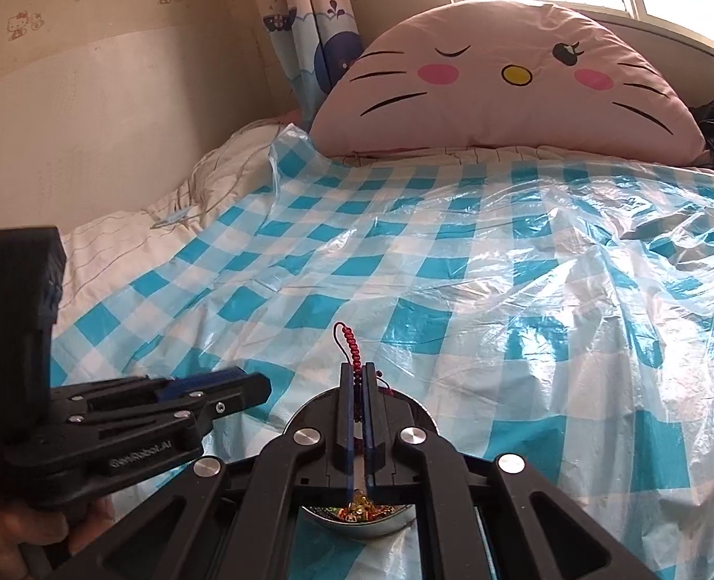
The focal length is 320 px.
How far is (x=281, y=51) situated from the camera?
2.423ft

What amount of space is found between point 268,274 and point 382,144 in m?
0.532

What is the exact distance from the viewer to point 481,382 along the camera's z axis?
229mm

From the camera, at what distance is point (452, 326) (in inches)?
11.26

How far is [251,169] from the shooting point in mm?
692

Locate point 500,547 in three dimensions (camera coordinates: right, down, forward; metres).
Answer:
(0.032, 0.057, 0.048)

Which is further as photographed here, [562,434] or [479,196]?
[479,196]

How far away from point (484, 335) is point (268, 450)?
0.236 m

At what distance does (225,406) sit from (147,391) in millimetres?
59

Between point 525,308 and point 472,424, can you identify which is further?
point 525,308

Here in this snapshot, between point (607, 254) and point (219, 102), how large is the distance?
44.87 inches

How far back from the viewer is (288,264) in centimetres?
45.6

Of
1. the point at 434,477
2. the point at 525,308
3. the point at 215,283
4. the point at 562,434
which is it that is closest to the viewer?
the point at 434,477

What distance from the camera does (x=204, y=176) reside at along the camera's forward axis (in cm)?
74.1

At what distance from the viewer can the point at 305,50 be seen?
719 millimetres

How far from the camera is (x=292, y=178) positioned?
711mm

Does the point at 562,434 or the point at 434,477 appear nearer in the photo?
the point at 434,477

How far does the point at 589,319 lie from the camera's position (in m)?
0.225

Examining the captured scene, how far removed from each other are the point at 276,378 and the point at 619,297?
33.5cm

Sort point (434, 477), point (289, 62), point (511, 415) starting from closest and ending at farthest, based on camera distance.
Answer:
point (434, 477) → point (511, 415) → point (289, 62)

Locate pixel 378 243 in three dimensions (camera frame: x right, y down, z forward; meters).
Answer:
(0.031, -0.067, 0.464)

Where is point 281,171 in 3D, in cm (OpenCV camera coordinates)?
(-17.0, -26.9, 67.5)

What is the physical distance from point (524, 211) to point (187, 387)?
1.595 feet
